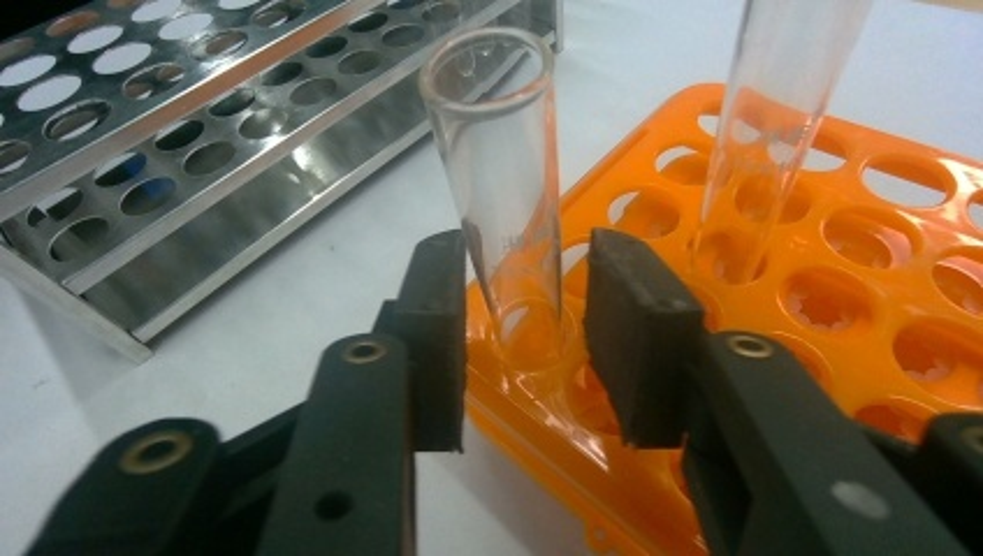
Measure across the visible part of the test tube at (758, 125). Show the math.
Actual size ≈ 1.5 cm
Edges: (722, 111), (810, 147)
Apparent size = √((810 - 722)² + (147 - 111)²) = 95 px
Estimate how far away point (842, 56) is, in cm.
6.9
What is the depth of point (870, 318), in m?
0.10
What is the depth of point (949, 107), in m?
0.20
